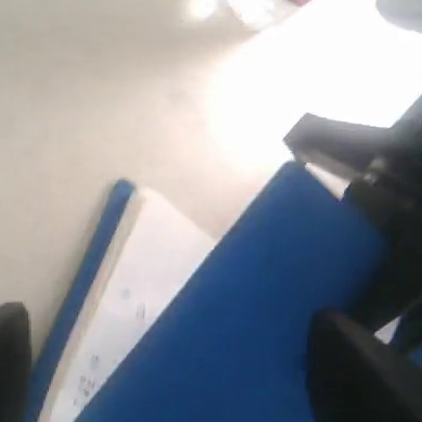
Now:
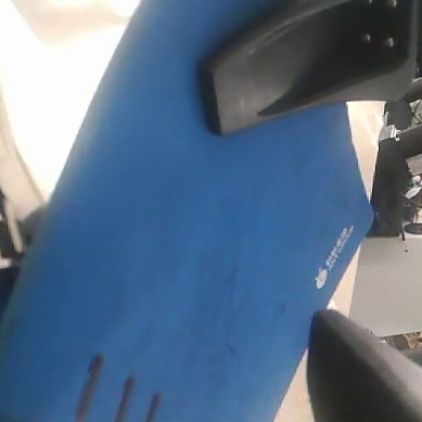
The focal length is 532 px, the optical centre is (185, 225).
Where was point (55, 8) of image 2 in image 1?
[191, 29]
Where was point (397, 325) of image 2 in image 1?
out of view
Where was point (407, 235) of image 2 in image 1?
out of view
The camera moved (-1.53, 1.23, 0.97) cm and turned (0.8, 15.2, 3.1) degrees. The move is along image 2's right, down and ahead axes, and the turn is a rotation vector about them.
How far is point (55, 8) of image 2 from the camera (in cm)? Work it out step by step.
Match in image 1: (191, 29)
Lens distortion: small
Without the rotation = (191, 29) rotated by (-0.8, -15.2, -3.1) degrees = (36, 34)
Shift in y = 34 - 8 = 26 px
Pixels from centre = 34 - 225 = -191 px
Depth = (focal length × move down - pixels from centre × move ahead) / shift = (532 × 1.23 - (-191) × 0.97) / 26 = (654.36 - (-185.27)) / 26 = 839.63 / 26 = 32.3 cm
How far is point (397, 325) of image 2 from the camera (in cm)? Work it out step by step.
Match in image 1: out of view, so can't triangulate
Depth ≈ 142.1 cm
